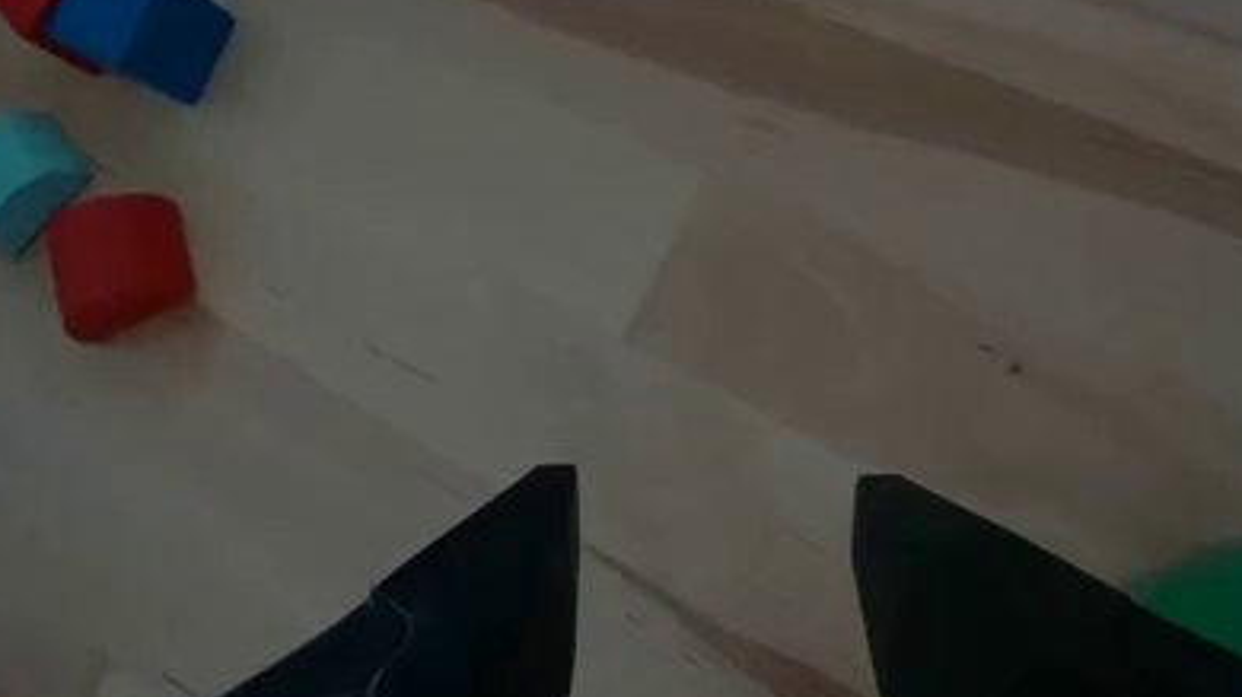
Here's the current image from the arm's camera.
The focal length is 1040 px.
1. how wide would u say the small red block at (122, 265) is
3.4 cm
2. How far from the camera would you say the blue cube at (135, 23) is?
27.8 cm
